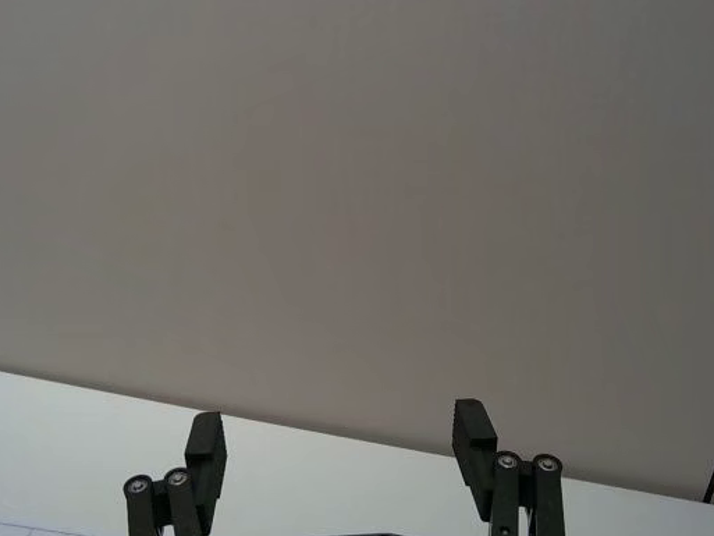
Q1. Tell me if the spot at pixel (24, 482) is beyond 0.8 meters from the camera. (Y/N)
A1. N

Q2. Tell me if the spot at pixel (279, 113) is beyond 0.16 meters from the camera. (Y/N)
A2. Y

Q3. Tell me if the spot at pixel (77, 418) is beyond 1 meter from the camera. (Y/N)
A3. N

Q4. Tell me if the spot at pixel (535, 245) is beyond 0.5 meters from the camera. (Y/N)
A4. N

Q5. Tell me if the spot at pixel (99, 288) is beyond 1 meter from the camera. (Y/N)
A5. N

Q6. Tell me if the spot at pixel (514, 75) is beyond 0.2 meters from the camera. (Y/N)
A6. Y

